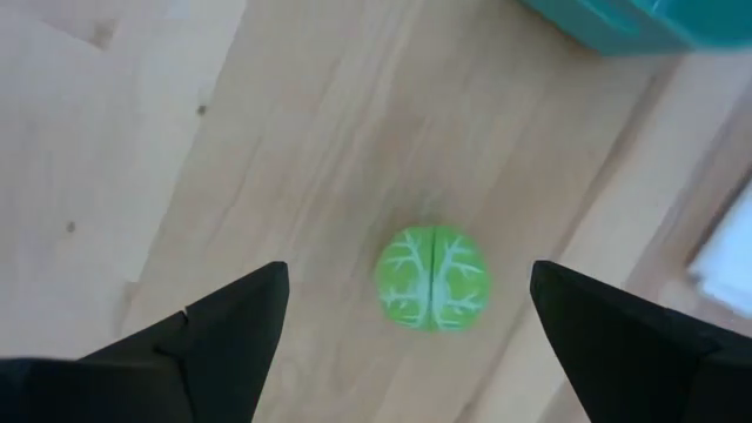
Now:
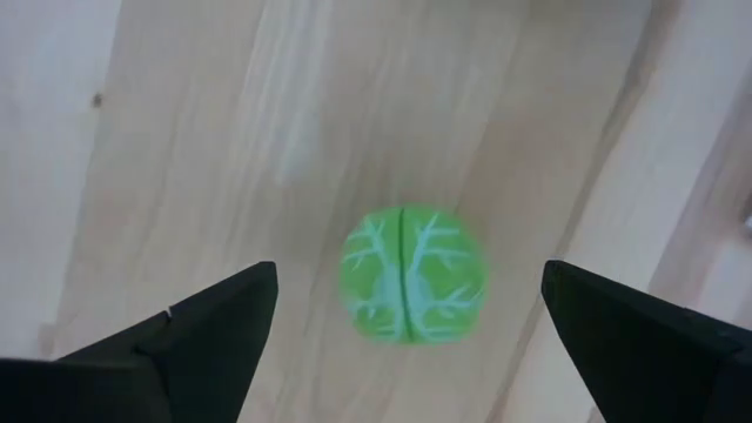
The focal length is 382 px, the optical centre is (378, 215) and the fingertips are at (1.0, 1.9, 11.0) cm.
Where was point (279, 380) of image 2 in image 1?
[310, 348]
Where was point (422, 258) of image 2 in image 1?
[448, 269]
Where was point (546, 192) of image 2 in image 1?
[543, 221]
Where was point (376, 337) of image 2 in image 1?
[401, 323]
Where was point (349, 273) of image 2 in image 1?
[390, 272]
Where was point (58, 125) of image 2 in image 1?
[167, 125]
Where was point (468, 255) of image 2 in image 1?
[480, 270]
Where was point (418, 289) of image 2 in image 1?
[442, 291]
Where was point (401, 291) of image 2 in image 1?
[429, 291]
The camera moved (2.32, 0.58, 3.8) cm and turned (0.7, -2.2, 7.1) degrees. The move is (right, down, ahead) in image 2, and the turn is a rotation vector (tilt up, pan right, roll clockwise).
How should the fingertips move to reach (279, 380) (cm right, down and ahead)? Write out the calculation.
Same point in image 1: (310, 348)
Lens distortion: small
Corrected for the turn = (310, 348) rotated by (-0.7, 2.2, -7.1) degrees = (342, 359)
Shift in x = 342 − 279 = 63 px
Pixels from centre = 342 − 378 = -36 px
Depth = (focal length × move right − pixels from centre × move ahead) / shift = (382 × 2.32 − (-36) × 3.8) / 63 = (886.24 − (-136.8)) / 63 = 1023.04 / 63 = 16.2 cm
Right of the camera = (x − centre x) × depth / focal length = (279 − 378) × 16.2 / 382 = -4.2 cm
Down from the camera = (y − centre y) × depth / focal length = (380 − 215) × 16.2 / 382 = 7.0 cm
From the fingertips = (right, down, depth) − fingertips = (-4.2, 7.0, 16.2) − (1.0, 1.9, 11.0) = (-5.2, 5.1, 5.2) cm
Is that point where the fingertips would close? no
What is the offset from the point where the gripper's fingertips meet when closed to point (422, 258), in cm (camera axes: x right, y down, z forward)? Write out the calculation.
Same point in image 1: (448, 269)
Lens distortion: small
Corrected for the turn = (448, 269) rotated by (-0.7, 2.2, -7.1) degrees = (470, 264)
Shift in x = 470 − 422 = 48 px
Pixels from centre = 470 − 378 = 92 px
Depth = (focal length × move right − pixels from centre × move ahead) / shift = (382 × 2.32 − 92 × 3.8) / 48 = (886.24 − 349.6) / 48 = 536.64 / 48 = 11.2 cm
Right of the camera = (x − centre x) × depth / focal length = (422 − 378) × 11.2 / 382 = 1.3 cm
Down from the camera = (y − centre y) × depth / focal length = (258 − 215) × 11.2 / 382 = 1.3 cm
From the fingertips = (right, down, depth) − fingertips = (1.3, 1.3, 11.2) − (1.0, 1.9, 11.0) = (0.3, -0.6, 0.2) cm
Is that point where the fingertips would close? yes
